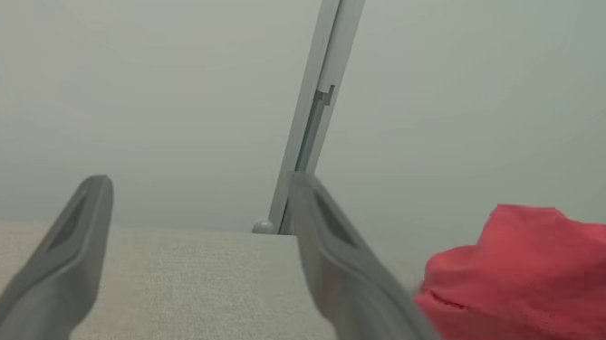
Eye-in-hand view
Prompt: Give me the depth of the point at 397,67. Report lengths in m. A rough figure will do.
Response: 0.81 m.

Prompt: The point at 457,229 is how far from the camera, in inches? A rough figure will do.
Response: 39 in.

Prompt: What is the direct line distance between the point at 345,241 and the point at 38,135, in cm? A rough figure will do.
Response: 65 cm.

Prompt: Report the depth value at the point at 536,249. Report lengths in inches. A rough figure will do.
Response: 14 in.

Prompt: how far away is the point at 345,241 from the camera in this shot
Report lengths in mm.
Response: 88 mm.

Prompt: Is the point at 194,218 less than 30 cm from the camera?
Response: No.

